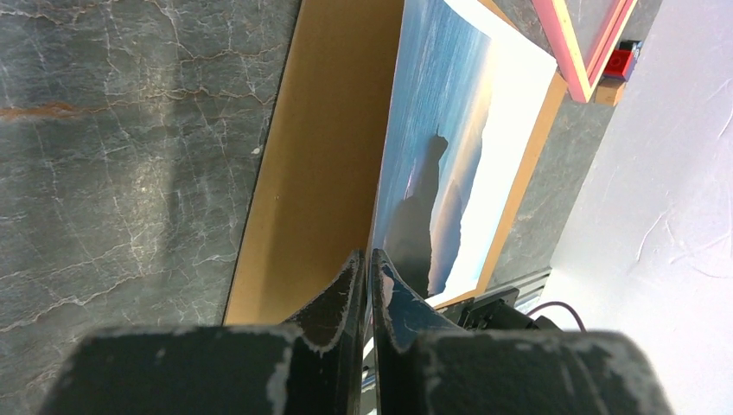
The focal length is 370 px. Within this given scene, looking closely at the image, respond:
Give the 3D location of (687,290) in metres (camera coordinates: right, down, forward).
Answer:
(0.567, 0.146, 0.665)

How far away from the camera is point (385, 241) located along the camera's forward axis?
31.5 centimetres

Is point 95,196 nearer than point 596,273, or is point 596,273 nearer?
point 95,196

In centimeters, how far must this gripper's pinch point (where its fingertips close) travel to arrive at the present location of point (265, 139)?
9.8

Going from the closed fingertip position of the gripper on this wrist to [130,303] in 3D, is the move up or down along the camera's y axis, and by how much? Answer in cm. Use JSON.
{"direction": "down", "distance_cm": 2.8}

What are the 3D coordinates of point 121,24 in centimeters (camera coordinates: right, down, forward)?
(-9.7, -7.1, 14.2)

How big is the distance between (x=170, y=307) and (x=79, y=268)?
0.167ft

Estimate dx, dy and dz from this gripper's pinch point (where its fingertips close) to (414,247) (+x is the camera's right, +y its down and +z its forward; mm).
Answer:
(42, 18, 205)

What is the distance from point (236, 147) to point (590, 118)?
2.040ft

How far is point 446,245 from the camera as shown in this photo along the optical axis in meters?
0.40

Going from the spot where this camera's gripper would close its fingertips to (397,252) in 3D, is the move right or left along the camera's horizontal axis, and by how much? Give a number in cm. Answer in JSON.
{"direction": "right", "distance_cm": 2.4}

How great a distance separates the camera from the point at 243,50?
0.18 meters

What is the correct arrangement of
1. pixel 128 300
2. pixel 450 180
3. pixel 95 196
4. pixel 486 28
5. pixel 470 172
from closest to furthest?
pixel 95 196 → pixel 128 300 → pixel 486 28 → pixel 450 180 → pixel 470 172

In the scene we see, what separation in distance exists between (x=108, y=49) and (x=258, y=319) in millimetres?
173

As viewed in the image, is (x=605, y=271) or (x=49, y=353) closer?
(x=49, y=353)

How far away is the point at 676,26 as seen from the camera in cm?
67.6

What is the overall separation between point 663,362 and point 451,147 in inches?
26.68

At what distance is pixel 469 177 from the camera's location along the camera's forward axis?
382 millimetres

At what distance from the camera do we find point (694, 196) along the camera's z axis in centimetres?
65.9

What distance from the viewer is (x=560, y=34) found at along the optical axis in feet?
1.25

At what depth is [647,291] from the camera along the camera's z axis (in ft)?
2.31

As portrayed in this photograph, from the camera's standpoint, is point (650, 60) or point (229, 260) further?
point (650, 60)

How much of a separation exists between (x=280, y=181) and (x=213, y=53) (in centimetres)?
7.7

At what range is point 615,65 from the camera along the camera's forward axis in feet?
1.79

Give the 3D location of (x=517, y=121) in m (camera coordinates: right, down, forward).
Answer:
(0.161, -0.097, 0.412)

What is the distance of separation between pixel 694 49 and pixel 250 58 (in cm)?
82.3

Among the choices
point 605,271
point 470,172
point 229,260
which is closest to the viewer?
point 229,260
